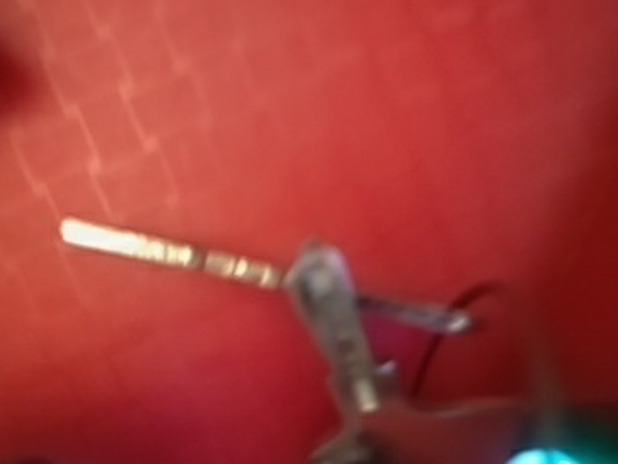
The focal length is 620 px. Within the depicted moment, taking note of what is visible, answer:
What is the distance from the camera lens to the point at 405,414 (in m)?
0.080

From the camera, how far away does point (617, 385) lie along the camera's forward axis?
0.262 ft

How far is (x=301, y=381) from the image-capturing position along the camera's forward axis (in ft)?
0.285

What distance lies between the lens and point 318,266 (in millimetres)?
77

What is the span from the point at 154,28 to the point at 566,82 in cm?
5.8

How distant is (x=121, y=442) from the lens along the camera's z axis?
0.282 feet

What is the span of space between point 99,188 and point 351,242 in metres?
0.036

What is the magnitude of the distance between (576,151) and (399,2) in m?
0.033

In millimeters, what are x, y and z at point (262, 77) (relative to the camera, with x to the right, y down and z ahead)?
(-6, -21, 86)

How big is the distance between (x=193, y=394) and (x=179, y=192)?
2.9 cm

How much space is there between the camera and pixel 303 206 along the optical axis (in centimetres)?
8.6

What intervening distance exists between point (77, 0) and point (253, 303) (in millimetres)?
48

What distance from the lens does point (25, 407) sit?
0.280 feet

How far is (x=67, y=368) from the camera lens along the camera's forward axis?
8.5 centimetres

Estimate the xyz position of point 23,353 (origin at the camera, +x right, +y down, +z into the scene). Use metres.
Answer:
(-0.041, 0.017, 0.085)

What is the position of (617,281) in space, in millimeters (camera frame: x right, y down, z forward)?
(43, 7, 84)

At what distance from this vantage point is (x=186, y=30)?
0.280 ft
